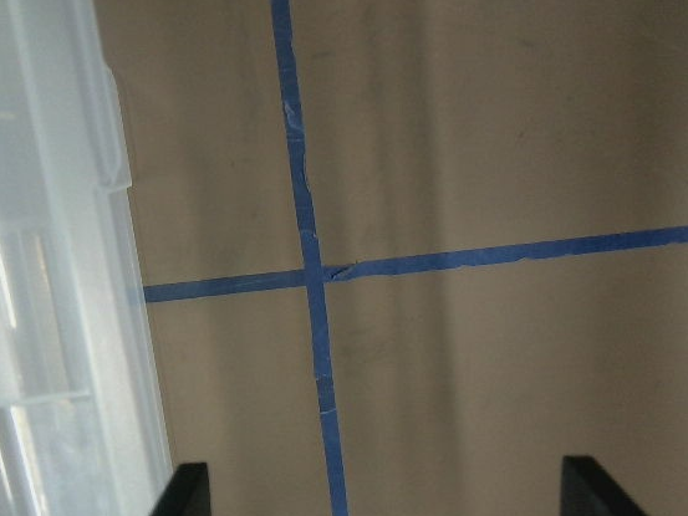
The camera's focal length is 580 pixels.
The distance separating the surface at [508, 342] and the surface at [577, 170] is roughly 11 centimeters.
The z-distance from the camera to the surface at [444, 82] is 31 centimeters.
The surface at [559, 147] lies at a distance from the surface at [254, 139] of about 17 centimeters.
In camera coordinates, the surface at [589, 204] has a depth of 33 centimeters.
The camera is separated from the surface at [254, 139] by 32 centimeters.
